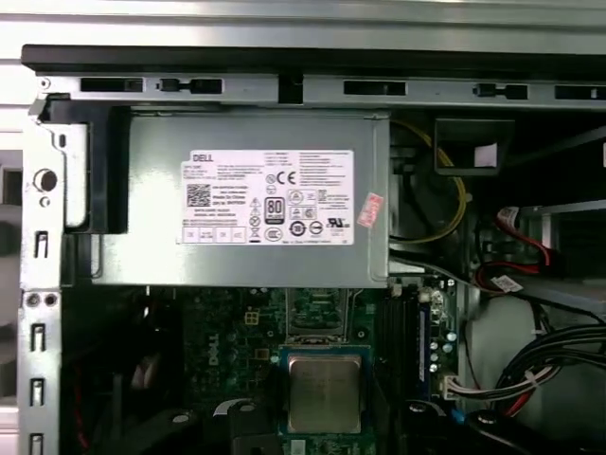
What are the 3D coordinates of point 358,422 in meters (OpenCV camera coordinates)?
(0.022, 0.077, 0.150)

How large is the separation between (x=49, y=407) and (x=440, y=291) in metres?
0.271

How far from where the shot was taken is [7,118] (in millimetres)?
323

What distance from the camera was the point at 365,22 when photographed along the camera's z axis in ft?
1.075

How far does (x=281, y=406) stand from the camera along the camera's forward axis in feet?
0.490

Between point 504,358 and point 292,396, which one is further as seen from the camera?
point 504,358

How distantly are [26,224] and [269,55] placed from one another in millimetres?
122

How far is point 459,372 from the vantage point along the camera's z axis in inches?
12.46

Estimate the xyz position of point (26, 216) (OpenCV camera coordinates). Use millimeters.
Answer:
(-114, -6, 153)

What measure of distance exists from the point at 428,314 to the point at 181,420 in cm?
22.4

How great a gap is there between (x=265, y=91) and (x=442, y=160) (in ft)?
0.286

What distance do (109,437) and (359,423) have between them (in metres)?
0.112

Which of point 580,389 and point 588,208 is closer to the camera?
point 588,208

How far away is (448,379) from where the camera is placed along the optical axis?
0.941ft

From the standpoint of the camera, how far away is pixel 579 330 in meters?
0.242

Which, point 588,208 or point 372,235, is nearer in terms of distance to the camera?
point 372,235

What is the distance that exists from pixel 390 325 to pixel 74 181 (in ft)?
0.811

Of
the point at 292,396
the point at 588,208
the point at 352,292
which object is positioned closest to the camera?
the point at 292,396

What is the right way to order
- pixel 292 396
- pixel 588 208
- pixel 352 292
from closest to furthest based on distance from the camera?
1. pixel 292 396
2. pixel 588 208
3. pixel 352 292

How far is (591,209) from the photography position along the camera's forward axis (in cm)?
19.2

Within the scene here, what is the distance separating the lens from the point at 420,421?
0.344ft

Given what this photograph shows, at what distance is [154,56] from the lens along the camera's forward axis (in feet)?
0.504

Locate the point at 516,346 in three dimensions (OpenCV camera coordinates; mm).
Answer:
(186, 100, 324)
